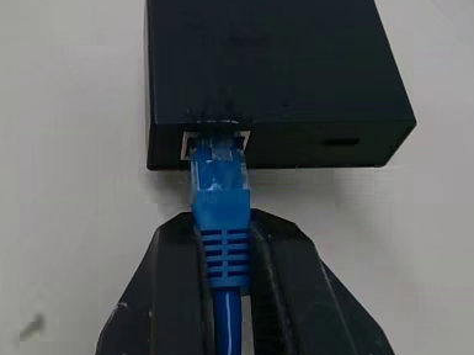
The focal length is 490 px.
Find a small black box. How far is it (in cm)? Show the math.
Location: (277, 61)
Edges: (148, 73), (397, 69)
Size in the image = sqrt((397 - 148)^2 + (73 - 69)^2) = 249 px
Real size: about 5.2 cm
Distance from the camera = focal length * real size / size in the image = 490 * 5.2 / 249 = 10.2 cm
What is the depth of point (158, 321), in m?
0.064
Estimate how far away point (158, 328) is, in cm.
6.3
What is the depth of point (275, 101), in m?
0.095
